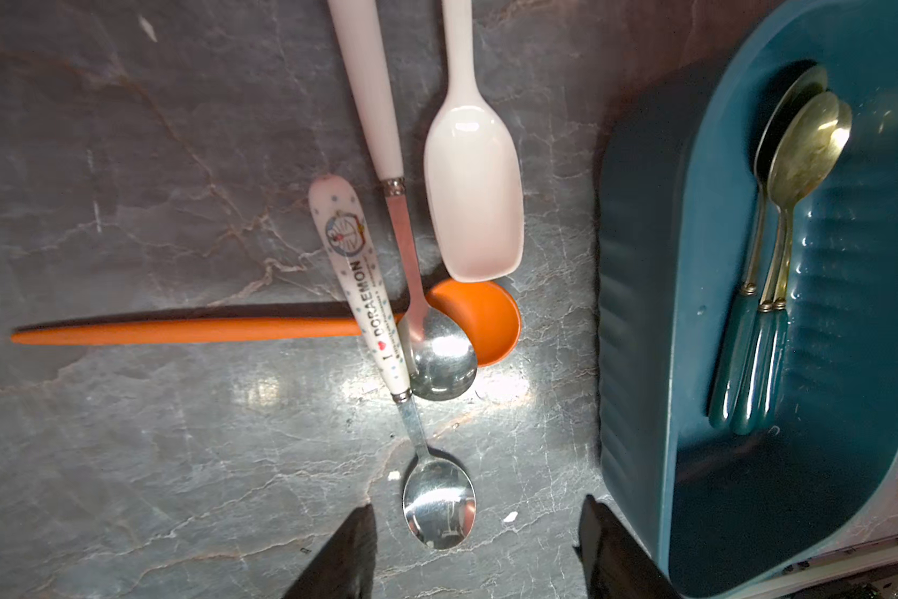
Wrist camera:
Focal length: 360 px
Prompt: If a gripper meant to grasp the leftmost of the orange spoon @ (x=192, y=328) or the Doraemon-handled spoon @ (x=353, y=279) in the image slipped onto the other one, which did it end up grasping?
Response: the Doraemon-handled spoon

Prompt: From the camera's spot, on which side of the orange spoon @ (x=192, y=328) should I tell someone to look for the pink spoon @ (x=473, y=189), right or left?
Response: right

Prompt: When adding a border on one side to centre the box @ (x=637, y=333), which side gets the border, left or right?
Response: right

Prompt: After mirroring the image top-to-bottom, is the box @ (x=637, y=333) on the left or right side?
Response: right

